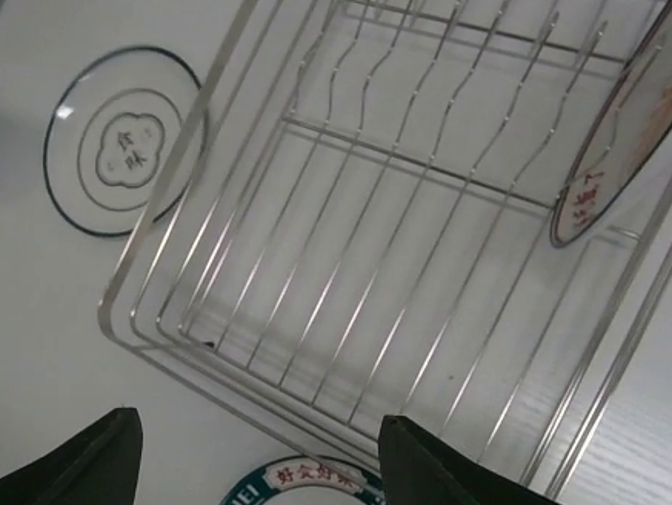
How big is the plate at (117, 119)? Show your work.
True span ≈ 18.7 cm
Edges: (69, 222), (151, 46)
Span in pixels = sqrt((151 - 69)^2 + (222 - 46)^2) = 194 px
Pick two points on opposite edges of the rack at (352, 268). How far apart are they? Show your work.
True span ≈ 38.4 cm
Edges: (210, 72), (636, 277)
Span in pixels = sqrt((636 - 210)^2 + (277 - 72)^2) = 473 px
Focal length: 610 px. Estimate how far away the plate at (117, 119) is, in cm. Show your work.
Distance = focal length * true span / span in pixels = 610 * 18.7 / 194 = 58.8 cm
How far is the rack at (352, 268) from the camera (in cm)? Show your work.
Distance = focal length * true span / span in pixels = 610 * 38.4 / 473 = 49.5 cm
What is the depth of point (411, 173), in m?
0.467
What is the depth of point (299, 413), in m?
0.469
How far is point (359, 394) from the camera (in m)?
0.457
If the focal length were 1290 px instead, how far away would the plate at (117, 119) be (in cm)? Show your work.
Distance = focal length * true span / span in pixels = 1290 * 18.7 / 194 = 124.3 cm
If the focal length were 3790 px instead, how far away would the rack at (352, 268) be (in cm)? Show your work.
Distance = focal length * true span / span in pixels = 3790 * 38.4 / 473 = 307.7 cm
